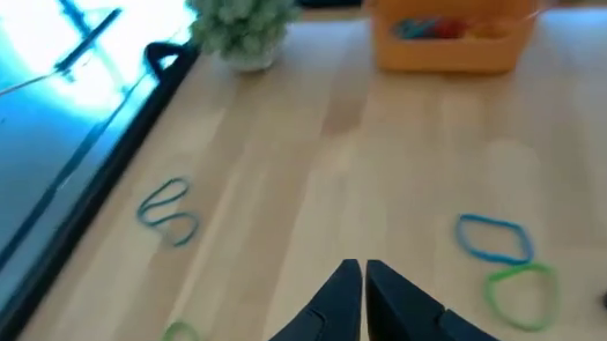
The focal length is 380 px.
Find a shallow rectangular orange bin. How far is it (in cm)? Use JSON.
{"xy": [475, 56], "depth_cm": 44.9}
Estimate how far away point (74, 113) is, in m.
2.122
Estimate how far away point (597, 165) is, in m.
0.366
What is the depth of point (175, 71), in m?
0.572
